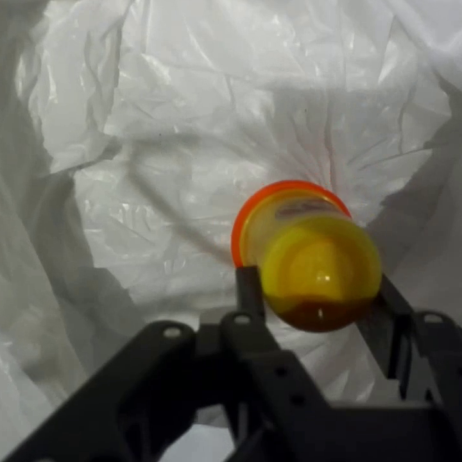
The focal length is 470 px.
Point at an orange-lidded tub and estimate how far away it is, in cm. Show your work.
Position in the image: (298, 238)
Edges: (264, 291), (351, 219)
Size in pixels = √((351 - 264)² + (291 - 219)²) = 113 px
Actual size ≈ 3.5 cm
Distance = focal length · actual size / size in pixels = 470 · 3.5 / 113 = 14.6 cm
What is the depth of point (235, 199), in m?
0.23
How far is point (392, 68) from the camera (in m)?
0.20
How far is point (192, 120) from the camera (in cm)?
21.1
